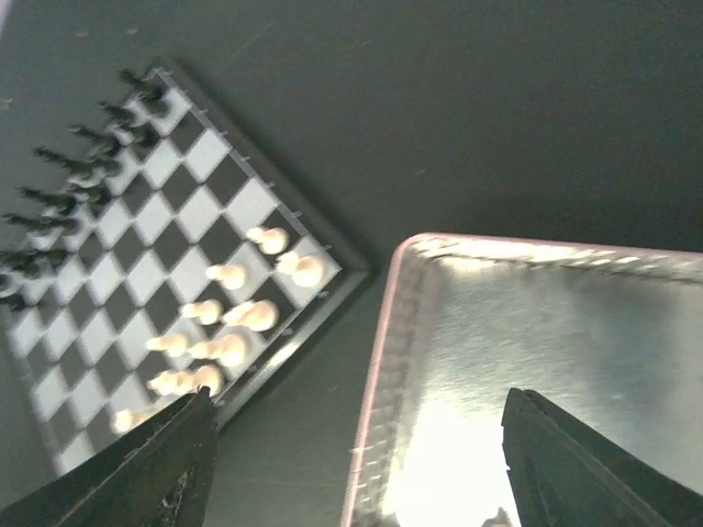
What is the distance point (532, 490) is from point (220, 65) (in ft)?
1.208

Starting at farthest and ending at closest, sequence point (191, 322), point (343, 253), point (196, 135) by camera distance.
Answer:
point (196, 135) > point (191, 322) > point (343, 253)

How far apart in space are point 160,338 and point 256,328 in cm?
6.9

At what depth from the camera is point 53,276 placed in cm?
36.3

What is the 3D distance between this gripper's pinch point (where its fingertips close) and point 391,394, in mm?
127

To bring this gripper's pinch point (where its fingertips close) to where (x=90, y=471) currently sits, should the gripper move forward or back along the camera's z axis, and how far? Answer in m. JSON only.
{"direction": "back", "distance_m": 0.036}

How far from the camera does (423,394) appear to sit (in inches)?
8.95

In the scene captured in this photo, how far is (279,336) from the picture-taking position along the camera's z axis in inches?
10.05

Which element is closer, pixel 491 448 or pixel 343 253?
pixel 491 448

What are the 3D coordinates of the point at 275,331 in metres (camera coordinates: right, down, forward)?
(-0.043, 0.040, 0.258)

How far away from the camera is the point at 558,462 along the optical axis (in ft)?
0.227

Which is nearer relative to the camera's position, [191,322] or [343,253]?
[343,253]

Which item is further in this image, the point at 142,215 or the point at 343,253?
the point at 142,215

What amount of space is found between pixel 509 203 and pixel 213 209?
0.193 meters

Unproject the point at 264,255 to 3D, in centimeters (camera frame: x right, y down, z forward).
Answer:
(-5.2, -0.6, 27.3)

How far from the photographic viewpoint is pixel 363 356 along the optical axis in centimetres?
24.9

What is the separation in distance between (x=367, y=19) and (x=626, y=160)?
0.193 m

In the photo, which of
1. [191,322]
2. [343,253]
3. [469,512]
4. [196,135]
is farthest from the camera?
[196,135]

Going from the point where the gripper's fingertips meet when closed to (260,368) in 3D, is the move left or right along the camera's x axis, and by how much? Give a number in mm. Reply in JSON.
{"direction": "left", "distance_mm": 54}

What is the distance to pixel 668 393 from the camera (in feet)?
0.604

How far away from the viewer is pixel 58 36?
0.477 metres

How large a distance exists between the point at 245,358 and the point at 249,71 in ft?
0.726

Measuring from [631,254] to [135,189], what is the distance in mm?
333

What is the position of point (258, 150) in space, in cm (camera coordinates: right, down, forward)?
(-6.1, -7.8, 29.5)

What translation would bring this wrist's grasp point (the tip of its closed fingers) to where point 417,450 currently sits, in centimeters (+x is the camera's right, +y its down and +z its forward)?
(3.4, 6.3, 12.7)

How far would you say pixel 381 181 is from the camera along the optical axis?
0.874 ft

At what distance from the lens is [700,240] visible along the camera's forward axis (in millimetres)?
192
